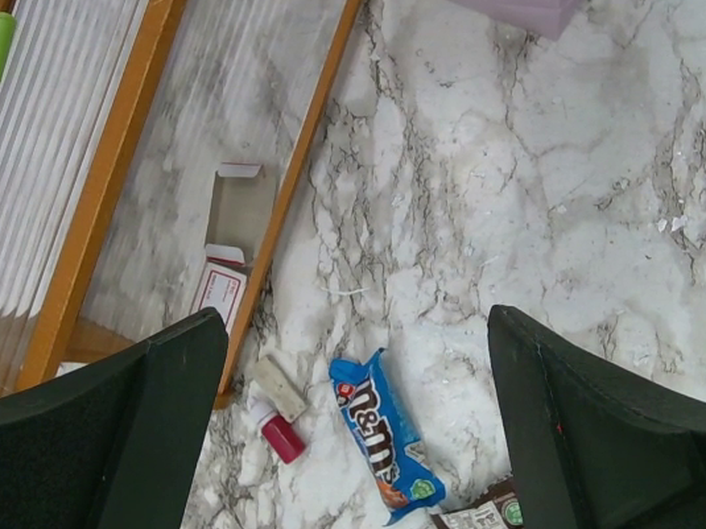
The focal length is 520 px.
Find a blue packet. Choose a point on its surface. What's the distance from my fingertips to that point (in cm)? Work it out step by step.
Where the fingertips would meet: pixel (355, 318), depth ≈ 14.9 cm
Blue packet: pixel (385, 437), depth ≈ 35.4 cm
Forward = object depth − fingertip depth = 35.4 − 14.9 = 20.5 cm
Right of the fingertips ≈ 1.1 cm
Down from the fingertips ≈ 10.7 cm
Total distance = √(forward² + right² + down²) = √(20.5² + 1.1² + 10.7²) = 23.2 cm
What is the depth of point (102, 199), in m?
0.287
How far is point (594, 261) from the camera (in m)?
0.366
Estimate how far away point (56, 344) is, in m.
0.287
